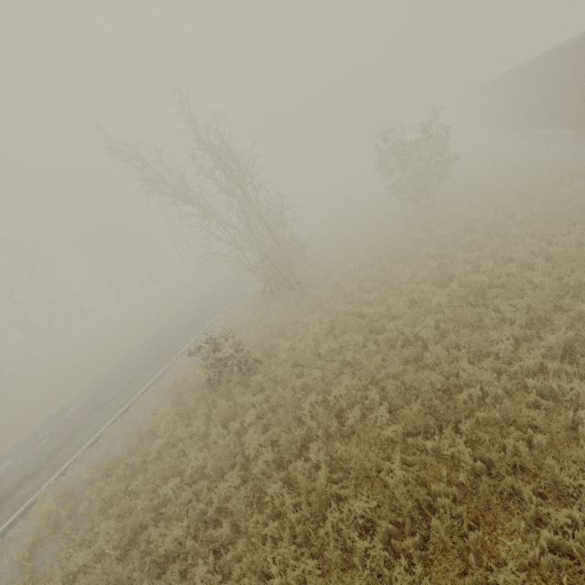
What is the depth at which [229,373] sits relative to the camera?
1058 cm

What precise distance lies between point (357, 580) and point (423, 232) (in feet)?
48.1

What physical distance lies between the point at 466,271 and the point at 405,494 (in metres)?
8.10

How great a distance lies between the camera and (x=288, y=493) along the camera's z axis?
20.1ft

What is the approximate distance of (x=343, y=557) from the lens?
4652mm

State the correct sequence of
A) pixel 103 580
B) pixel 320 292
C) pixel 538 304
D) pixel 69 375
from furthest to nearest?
pixel 69 375 > pixel 320 292 > pixel 538 304 > pixel 103 580

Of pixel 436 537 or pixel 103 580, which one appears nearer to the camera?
pixel 436 537

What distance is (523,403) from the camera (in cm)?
573

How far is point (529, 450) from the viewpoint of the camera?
5000mm

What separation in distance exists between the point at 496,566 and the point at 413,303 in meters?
7.58

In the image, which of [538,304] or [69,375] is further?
[69,375]

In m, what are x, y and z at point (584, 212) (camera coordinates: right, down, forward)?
(10.30, -2.82, 10.31)

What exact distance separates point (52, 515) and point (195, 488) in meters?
4.60

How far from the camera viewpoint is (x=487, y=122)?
2939cm

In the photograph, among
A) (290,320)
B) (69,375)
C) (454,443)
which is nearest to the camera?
(454,443)

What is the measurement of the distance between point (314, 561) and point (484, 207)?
1625cm

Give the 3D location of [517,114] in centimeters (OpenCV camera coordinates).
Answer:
(1616, -1275, 2098)

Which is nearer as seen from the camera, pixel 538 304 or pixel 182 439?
pixel 538 304

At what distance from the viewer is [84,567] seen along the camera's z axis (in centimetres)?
677

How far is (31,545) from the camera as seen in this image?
26.2ft
